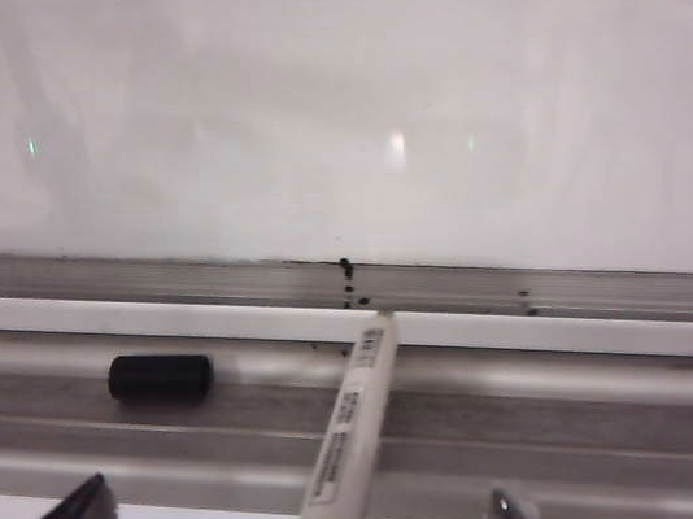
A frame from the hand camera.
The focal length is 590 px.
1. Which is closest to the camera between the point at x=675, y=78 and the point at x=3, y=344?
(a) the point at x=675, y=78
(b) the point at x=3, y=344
(a) the point at x=675, y=78
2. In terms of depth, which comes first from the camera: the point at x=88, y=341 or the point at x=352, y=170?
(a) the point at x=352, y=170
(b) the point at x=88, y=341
(a) the point at x=352, y=170
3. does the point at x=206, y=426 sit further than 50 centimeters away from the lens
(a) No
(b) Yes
(a) No
